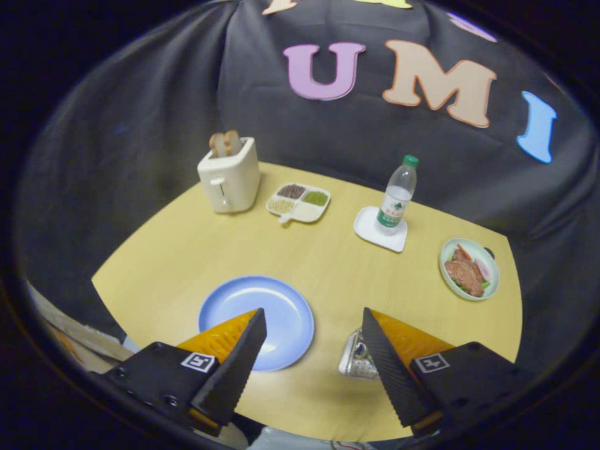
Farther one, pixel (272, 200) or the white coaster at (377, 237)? Pixel (272, 200).
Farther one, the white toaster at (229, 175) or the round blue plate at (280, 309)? The white toaster.
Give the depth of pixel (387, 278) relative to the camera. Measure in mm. 397 mm.
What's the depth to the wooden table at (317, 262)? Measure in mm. 440 mm.
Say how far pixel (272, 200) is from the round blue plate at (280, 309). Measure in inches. 13.8 in.
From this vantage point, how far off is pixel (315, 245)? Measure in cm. 47.7 cm.
